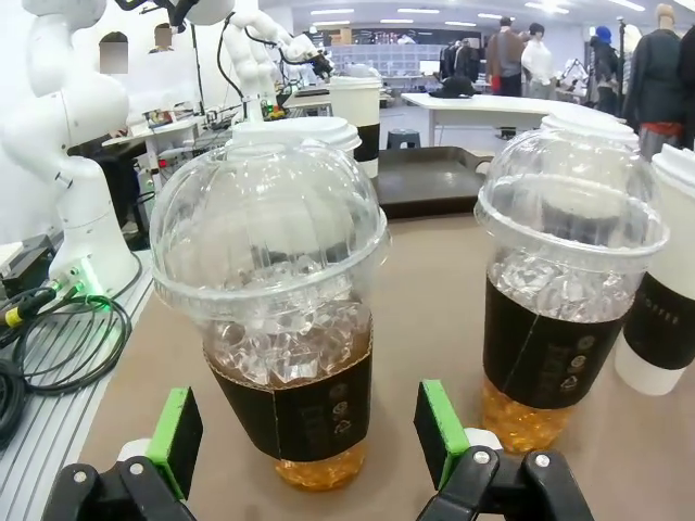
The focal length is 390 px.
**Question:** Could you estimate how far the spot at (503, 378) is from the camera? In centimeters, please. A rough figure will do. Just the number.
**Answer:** 18

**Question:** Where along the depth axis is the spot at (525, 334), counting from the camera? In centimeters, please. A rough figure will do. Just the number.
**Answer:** 16

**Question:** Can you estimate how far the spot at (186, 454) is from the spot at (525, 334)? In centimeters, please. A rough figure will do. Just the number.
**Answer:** 14

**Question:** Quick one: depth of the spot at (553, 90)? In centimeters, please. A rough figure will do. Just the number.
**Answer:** 439

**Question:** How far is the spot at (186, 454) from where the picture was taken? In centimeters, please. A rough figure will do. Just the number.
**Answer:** 10

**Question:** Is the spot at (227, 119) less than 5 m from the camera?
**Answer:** yep

